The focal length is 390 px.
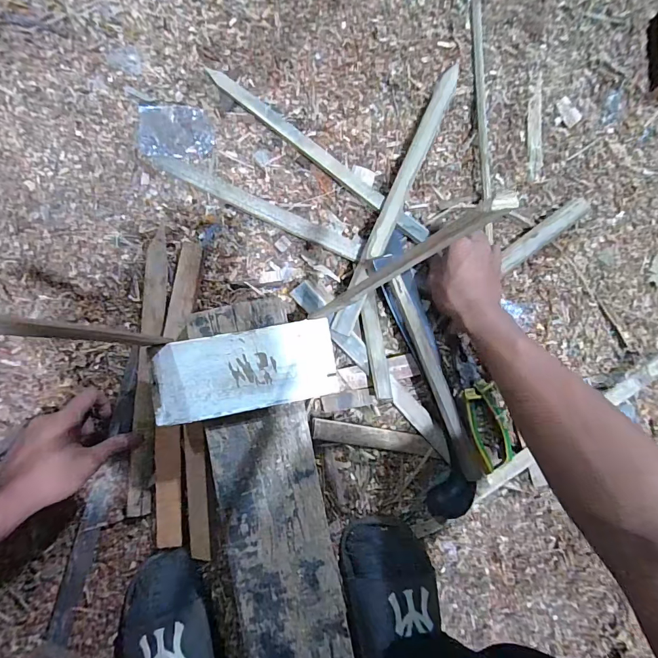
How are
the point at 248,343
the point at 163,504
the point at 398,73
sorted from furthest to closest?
the point at 398,73 → the point at 163,504 → the point at 248,343

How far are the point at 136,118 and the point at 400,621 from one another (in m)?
0.685

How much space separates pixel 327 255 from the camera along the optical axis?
1.725ft

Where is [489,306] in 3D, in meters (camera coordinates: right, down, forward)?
(0.169, -0.024, 0.408)

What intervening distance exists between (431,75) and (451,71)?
1.12 inches

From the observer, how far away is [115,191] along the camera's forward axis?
478 mm

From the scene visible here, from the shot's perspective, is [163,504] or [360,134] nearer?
[163,504]

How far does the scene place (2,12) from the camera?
0.466 m

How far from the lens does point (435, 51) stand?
539 millimetres

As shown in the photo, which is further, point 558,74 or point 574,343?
point 558,74

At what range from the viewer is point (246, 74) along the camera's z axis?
0.511 m

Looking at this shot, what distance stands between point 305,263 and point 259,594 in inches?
15.43

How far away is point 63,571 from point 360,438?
39.3 cm

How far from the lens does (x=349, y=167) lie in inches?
20.77

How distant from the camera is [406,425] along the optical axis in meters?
0.506

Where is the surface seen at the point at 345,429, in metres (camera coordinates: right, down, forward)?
(0.020, 0.125, 0.483)

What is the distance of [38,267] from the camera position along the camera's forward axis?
44.0 cm

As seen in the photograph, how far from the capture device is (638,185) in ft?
1.861

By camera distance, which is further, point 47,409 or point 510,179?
point 510,179

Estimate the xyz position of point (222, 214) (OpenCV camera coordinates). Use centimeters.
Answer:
(-13.9, -14.9, 50.5)

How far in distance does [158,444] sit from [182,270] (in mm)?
214

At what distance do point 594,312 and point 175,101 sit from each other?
0.627 m

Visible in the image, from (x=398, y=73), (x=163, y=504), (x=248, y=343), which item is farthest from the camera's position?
(x=398, y=73)
